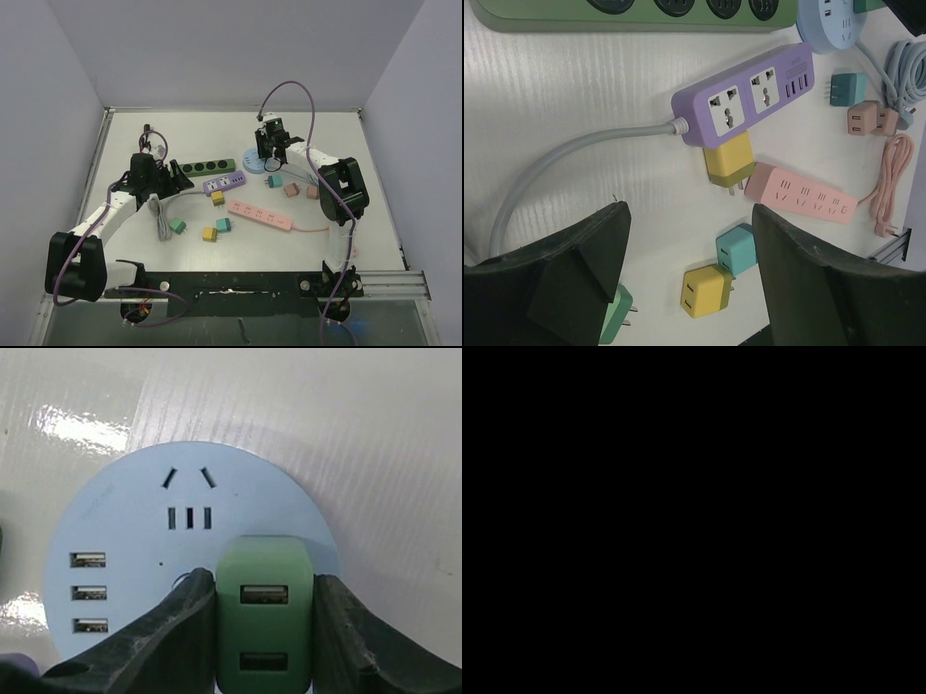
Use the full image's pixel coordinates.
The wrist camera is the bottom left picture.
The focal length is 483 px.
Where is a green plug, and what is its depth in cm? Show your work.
Position in the image: (265, 614)
Edge pixels: (218, 618), (310, 618)
Apparent size = 310 - 218 = 92 px
True size ≈ 2.4 cm
Distance from the camera = focal length · true size / apparent size = 483 · 2.4 / 92 = 12.6 cm
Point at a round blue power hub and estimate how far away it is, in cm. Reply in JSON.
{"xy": [130, 539], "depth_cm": 17.1}
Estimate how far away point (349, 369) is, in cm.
18.2
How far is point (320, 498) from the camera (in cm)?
18.7
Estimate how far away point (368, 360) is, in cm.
18.2
